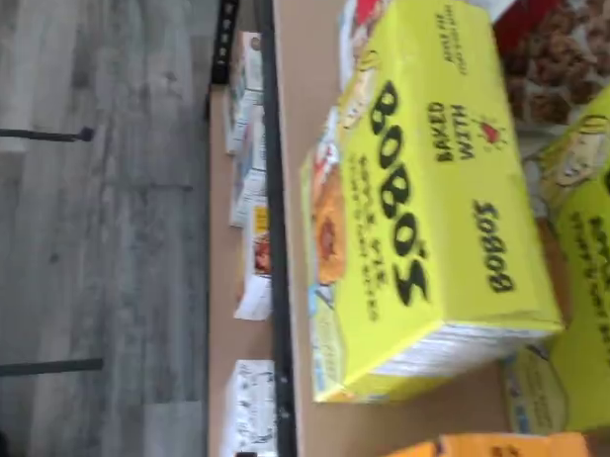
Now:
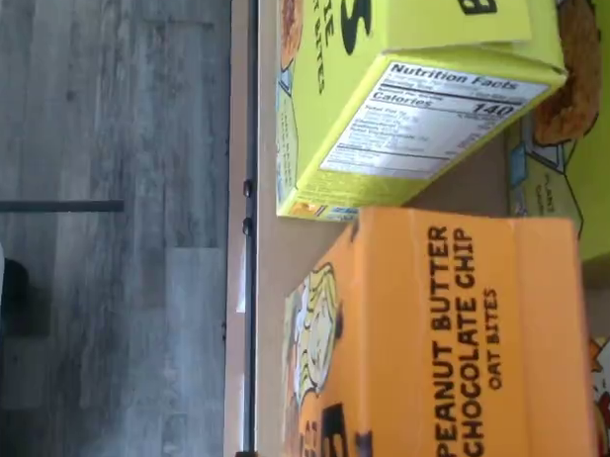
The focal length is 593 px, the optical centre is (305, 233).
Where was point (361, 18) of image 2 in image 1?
[415, 285]
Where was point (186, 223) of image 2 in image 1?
[165, 377]
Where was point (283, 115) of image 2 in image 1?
[323, 320]
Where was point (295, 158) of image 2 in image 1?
[340, 361]
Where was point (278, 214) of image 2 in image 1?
[316, 400]
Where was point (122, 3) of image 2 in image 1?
[106, 171]
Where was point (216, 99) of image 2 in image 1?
[194, 255]
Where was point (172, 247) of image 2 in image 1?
[151, 404]
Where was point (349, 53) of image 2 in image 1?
[406, 305]
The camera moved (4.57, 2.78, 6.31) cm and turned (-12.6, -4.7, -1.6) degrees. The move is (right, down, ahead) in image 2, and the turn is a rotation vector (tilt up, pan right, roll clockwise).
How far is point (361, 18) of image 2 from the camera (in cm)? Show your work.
Same point in image 1: (415, 285)
Lens distortion: small
Corrected for the turn = (415, 285) rotated by (12.6, 4.7, 1.6) degrees = (467, 158)
Shift in y = 158 − 18 = 140 px
Pixels from centre = 158 − 233 = -75 px
Depth = (focal length × move down − pixels from centre × move ahead) / shift = (593 × 2.78 − (-75) × 6.31) / 140 = (1648.54 − (-473.25)) / 140 = 2121.79 / 140 = 15.2 cm
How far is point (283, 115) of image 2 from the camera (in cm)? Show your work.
Same point in image 1: (323, 320)
Lens distortion: small
Corrected for the turn = (323, 320) rotated by (12.6, 4.7, 1.6) degrees = (371, 190)
Shift in x = 371 − 283 = 88 px
Pixels from centre = 371 − 305 = 66 px
Depth = (focal length × move right − pixels from centre × move ahead) / shift = (593 × 4.57 − 66 × 6.31) / 88 = (2710.01 − 416.46) / 88 = 2293.55 / 88 = 26.1 cm
